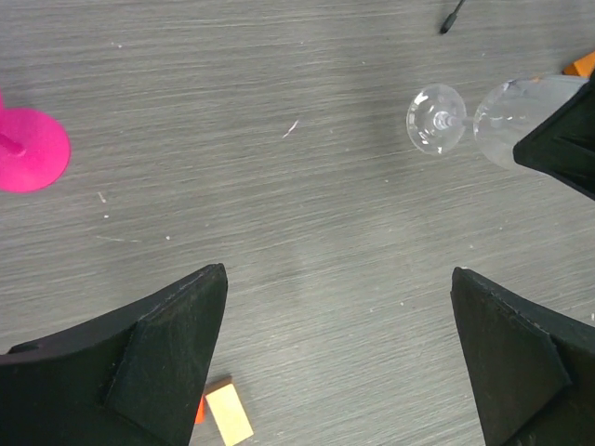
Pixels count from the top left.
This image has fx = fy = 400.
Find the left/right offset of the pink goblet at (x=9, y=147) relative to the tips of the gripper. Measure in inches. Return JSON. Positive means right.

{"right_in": -10.8}

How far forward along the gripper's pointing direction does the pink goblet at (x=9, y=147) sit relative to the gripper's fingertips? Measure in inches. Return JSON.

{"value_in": 7.1}

